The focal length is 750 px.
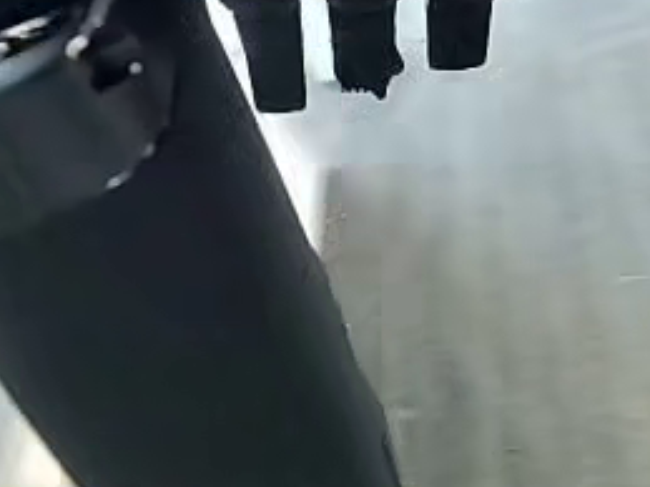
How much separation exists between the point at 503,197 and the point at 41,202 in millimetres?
632

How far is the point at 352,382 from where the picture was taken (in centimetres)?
9.2

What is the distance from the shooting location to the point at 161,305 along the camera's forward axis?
0.225ft

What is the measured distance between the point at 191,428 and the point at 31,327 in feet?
0.07

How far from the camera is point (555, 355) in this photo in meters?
0.57

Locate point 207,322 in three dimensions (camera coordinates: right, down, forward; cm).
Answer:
(-1.1, 0.7, 7.2)

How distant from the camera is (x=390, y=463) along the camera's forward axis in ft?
0.34

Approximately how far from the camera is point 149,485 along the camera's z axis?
3.25 inches

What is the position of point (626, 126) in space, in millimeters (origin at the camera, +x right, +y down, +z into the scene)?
(251, -100, 654)

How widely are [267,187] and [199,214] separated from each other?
10 mm

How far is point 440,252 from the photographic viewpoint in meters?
0.66

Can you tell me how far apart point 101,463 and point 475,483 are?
498 millimetres

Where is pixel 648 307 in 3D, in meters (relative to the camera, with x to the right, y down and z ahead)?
(0.224, 0.042, 0.563)

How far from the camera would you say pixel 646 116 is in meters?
0.65

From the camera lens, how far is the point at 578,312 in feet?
1.91

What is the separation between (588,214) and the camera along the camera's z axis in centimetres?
62.3
